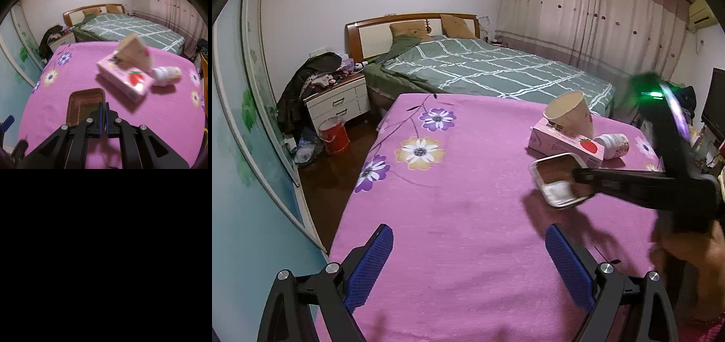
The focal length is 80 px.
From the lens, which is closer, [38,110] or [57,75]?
[38,110]

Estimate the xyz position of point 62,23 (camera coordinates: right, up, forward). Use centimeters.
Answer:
(-99.8, 150.0, 131.1)

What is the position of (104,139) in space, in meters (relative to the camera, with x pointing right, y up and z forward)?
(0.002, -0.097, 0.119)

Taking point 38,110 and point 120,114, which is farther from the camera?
point 38,110

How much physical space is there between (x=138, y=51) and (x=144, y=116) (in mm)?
123

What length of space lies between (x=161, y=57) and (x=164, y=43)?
0.675 meters

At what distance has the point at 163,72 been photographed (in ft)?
0.439

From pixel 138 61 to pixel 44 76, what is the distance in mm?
301

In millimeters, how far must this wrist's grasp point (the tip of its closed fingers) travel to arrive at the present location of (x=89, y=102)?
26

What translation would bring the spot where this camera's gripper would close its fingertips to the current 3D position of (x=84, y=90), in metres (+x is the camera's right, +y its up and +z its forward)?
(-0.033, 0.027, 0.001)

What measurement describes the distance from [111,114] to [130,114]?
0.220 feet

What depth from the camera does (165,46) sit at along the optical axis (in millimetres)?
535

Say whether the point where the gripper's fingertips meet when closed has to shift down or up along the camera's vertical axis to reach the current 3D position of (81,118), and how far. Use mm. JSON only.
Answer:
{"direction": "down", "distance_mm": 21}

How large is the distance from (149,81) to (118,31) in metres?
0.944

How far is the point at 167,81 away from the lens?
0.436 ft

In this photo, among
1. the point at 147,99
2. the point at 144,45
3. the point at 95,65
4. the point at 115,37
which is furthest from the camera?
the point at 115,37

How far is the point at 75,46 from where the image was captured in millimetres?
280

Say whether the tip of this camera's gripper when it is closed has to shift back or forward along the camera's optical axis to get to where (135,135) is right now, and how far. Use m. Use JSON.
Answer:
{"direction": "back", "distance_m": 0.067}

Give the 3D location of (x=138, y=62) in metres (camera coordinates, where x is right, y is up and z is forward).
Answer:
(0.073, 0.044, 0.147)

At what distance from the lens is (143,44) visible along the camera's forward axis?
0.120m

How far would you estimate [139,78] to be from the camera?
13.4 cm

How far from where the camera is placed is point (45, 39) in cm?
113.7

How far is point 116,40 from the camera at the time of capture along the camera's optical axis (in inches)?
26.65

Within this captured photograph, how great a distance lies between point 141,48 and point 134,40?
0.070 ft

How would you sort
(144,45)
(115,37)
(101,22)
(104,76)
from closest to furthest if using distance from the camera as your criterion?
1. (144,45)
2. (104,76)
3. (115,37)
4. (101,22)

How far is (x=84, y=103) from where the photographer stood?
13.9cm

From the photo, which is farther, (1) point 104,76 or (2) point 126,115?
(1) point 104,76
